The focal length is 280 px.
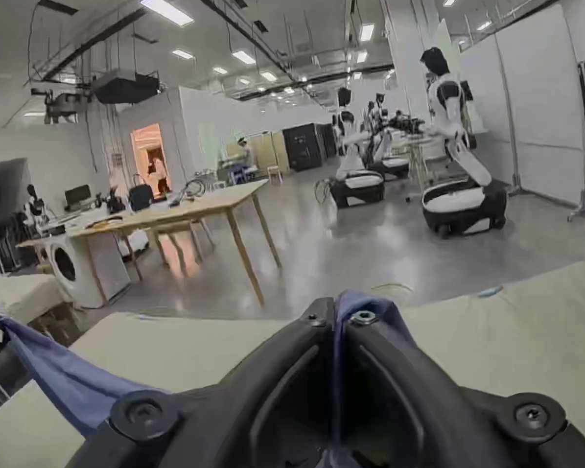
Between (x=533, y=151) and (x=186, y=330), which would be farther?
(x=533, y=151)

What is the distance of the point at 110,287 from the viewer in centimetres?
240.4

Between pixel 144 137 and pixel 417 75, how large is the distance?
23.144ft

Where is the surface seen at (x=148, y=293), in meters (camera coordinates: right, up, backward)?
(-1.406, -0.620, -2.498)

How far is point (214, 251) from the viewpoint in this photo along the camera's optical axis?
3.321 metres

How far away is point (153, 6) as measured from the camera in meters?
2.736

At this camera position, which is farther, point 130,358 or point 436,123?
point 436,123

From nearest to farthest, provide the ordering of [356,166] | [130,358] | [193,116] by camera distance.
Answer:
[130,358] → [356,166] → [193,116]

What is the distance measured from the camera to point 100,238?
91.66 inches

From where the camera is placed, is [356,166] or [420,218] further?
[356,166]

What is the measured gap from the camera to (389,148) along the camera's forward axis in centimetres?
431.0

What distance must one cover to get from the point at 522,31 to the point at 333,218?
2.988m

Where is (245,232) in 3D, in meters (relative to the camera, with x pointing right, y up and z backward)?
(-0.652, 0.007, -3.805)

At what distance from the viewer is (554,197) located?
1771 mm

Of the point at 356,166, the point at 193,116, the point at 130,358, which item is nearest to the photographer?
the point at 130,358

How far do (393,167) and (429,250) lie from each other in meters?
2.619

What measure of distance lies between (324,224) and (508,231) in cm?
200.6

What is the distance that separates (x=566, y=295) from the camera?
0.506 metres

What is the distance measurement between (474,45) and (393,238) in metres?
2.513

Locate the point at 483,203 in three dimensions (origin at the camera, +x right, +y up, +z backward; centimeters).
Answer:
(145.0, 18.3, -176.5)

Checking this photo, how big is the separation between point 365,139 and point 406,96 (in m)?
2.449

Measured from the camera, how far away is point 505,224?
1870 millimetres

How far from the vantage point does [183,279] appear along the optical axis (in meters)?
2.704
